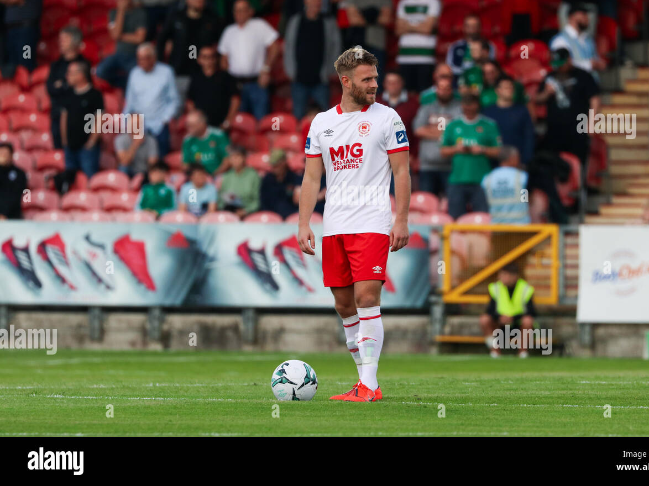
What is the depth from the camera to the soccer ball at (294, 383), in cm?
897.7
